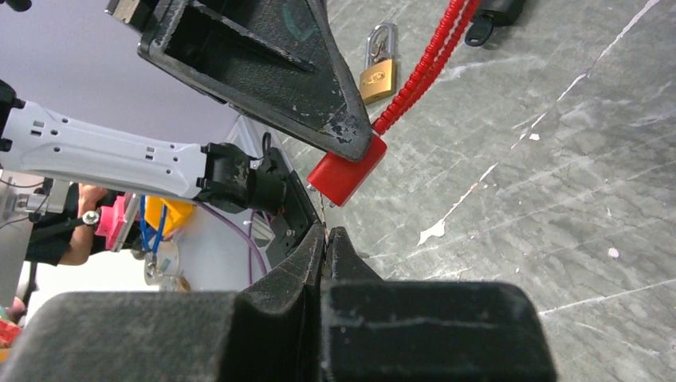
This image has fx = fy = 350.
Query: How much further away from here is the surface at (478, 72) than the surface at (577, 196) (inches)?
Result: 4 in, approximately.
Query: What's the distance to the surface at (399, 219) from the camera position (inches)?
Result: The surface at (399, 219) sits about 16 in away.
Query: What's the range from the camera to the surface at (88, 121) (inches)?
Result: About 26 in from the camera.
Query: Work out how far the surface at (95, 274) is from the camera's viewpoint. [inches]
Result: 100 in from the camera.
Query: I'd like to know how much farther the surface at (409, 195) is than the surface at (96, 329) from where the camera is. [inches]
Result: I'd say 14 in.
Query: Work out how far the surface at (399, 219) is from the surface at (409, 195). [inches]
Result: Straight line: 1 in.
